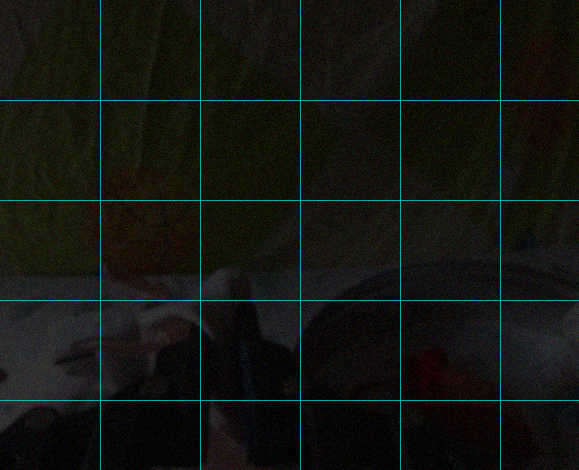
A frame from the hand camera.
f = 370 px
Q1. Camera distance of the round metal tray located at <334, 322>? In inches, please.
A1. As far as I can tell, the round metal tray located at <334, 322> is 9.9 in from the camera.

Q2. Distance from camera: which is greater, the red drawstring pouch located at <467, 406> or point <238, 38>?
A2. Between the red drawstring pouch located at <467, 406> and point <238, 38>, the one lying at greater depth is point <238, 38>.

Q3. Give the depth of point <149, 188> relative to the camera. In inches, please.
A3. From where the picture was taken, point <149, 188> is about 15.4 in away.

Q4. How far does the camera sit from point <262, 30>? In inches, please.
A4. The camera's distance to point <262, 30> comes out to 13.3 in.

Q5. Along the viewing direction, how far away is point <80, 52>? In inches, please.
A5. The camera sees point <80, 52> at a depth of 12.8 in.

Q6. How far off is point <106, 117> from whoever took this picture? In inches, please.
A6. Point <106, 117> is at a depth of 14.0 in.

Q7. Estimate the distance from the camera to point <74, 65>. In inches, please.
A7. Point <74, 65> has a depth from the camera of 13.0 in.

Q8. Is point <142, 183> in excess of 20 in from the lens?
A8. No

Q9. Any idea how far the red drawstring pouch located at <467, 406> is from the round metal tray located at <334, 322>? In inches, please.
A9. The straight-line distance between the red drawstring pouch located at <467, 406> and the round metal tray located at <334, 322> is 4.4 in.

